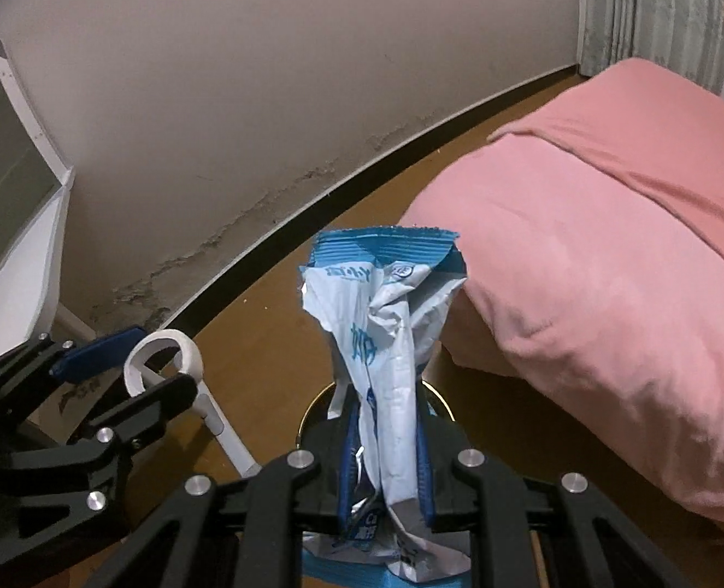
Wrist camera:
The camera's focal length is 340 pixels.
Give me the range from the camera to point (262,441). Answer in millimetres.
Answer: About 733 millimetres.
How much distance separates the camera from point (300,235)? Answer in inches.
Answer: It's 42.7 inches away.
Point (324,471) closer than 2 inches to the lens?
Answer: Nope.
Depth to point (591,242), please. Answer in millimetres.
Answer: About 363 millimetres.
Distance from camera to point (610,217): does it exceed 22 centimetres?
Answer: Yep.
